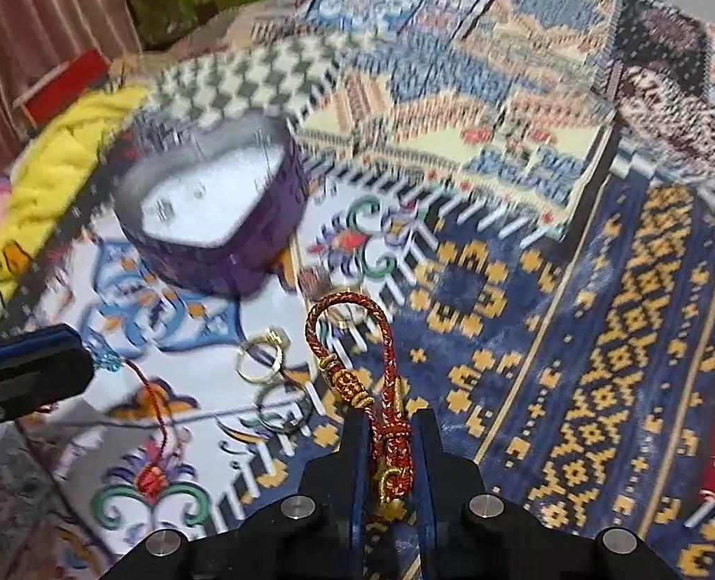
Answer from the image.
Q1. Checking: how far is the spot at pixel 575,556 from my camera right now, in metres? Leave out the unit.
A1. 0.060

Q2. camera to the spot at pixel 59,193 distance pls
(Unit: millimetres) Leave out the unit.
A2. 409

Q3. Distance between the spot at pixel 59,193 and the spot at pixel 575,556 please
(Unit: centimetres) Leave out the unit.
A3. 54.7

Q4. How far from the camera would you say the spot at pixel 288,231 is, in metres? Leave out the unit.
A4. 0.207

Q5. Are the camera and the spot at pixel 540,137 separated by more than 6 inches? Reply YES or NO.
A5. YES.

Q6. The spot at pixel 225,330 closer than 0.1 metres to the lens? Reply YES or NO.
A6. NO.

